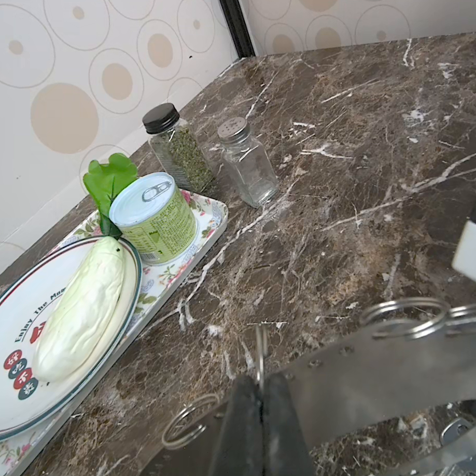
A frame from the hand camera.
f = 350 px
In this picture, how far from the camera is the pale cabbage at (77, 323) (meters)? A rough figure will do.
0.30
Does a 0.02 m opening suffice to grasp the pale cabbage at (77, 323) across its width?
no
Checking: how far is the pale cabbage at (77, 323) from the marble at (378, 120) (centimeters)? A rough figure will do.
38
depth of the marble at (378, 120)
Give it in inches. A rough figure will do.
17
